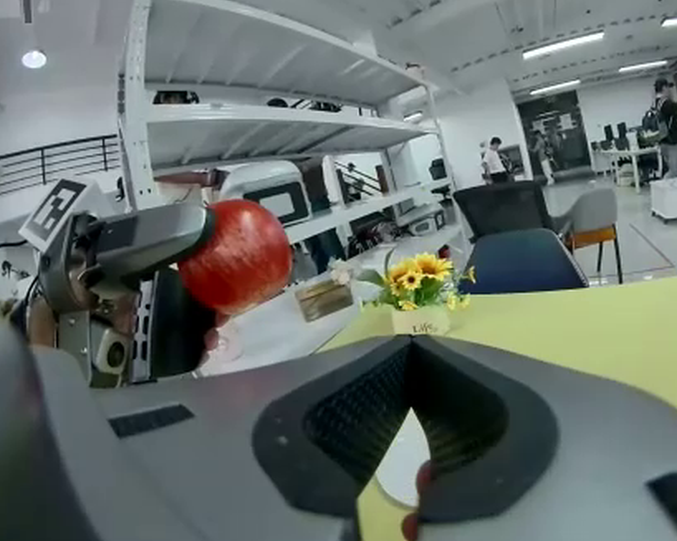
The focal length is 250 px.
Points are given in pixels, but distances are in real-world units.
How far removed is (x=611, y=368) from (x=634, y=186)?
5392mm

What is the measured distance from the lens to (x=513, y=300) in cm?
48.3

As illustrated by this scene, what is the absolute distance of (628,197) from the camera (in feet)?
6.835

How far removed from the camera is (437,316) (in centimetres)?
47.7

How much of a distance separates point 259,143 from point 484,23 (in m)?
3.321

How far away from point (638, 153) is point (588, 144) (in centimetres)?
143.0

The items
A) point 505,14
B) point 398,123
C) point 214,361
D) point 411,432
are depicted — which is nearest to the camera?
point 411,432

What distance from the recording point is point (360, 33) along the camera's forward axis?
180.8 centimetres

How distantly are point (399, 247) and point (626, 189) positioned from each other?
4.668 metres

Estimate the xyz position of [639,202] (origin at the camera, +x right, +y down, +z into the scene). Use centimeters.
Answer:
(412.5, -71.4, 179.3)

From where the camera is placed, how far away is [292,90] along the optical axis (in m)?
1.423

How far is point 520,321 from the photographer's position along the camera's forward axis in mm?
415

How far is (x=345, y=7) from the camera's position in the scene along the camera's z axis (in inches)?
61.69

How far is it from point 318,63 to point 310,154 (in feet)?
1.988

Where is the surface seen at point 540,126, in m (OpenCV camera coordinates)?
(3.964, -2.809, 3.359)

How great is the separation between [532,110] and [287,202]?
5.489 meters

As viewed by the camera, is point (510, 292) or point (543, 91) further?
point (543, 91)

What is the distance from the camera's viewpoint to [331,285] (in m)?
1.030

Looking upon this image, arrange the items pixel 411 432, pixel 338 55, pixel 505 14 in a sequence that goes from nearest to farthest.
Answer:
pixel 411 432 → pixel 338 55 → pixel 505 14

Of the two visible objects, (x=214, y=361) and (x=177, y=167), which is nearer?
(x=214, y=361)

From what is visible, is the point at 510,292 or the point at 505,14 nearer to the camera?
the point at 510,292

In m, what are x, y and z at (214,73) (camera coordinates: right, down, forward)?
(-0.696, -0.930, 1.022)

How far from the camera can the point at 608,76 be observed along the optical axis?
1939 mm
